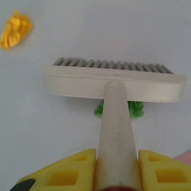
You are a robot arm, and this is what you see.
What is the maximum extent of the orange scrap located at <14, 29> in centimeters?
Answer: 5.9cm.
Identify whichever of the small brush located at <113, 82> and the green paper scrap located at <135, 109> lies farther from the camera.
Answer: The green paper scrap.
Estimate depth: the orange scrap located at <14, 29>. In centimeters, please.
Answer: 25.3cm.
